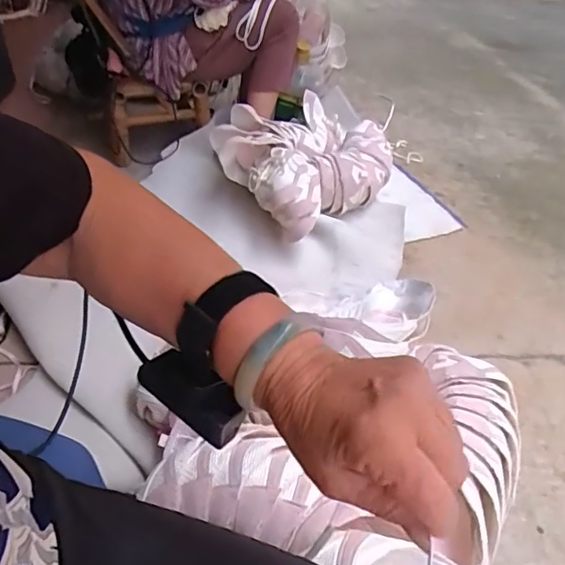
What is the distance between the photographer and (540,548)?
772mm

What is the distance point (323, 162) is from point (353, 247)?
22.9 centimetres

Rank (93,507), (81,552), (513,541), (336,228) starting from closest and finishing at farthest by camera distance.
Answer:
1. (81,552)
2. (93,507)
3. (513,541)
4. (336,228)

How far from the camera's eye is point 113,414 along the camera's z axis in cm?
83.6

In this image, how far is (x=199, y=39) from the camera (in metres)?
1.379

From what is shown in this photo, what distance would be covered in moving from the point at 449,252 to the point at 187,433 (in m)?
0.938

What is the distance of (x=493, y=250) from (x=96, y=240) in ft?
4.071

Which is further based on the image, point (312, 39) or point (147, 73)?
point (312, 39)

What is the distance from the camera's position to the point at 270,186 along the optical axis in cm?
124.6

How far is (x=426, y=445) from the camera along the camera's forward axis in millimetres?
239

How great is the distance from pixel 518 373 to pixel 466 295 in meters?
0.226

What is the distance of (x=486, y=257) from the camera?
4.440 ft

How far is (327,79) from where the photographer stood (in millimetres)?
1628

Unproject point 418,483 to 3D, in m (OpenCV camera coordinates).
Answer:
(0.059, 0.087, 0.225)

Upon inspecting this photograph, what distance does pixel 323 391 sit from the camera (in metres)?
0.260

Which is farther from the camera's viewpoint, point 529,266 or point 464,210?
point 464,210

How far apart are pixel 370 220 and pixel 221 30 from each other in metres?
0.621

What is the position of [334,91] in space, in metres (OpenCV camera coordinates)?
(0.173, -0.639, 1.739)

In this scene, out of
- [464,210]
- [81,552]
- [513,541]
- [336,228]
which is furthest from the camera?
[464,210]

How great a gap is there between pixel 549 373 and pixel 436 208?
604 millimetres

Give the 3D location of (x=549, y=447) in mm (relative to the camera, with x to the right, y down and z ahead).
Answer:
(469, 289, 912)

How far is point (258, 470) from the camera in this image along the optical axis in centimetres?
54.4

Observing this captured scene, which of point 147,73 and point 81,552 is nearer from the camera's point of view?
point 81,552
